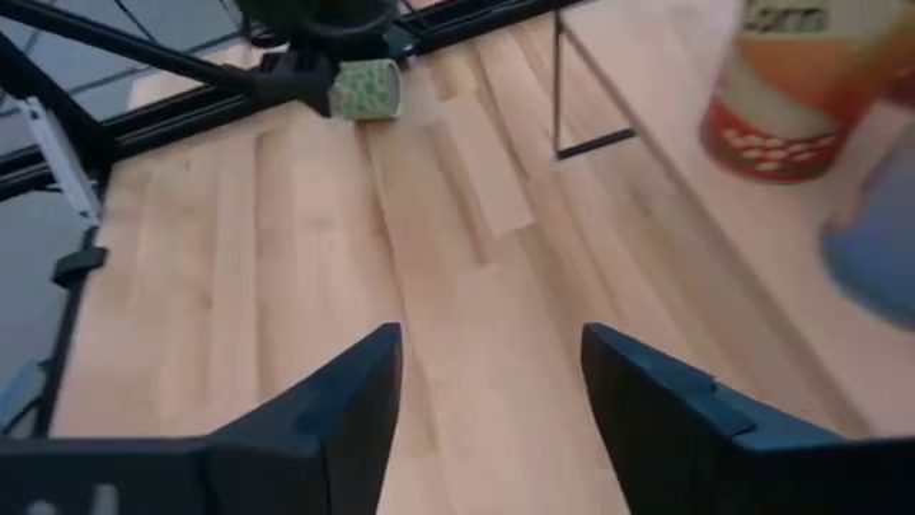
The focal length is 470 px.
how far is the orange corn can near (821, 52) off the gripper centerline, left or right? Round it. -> right by 5 inches
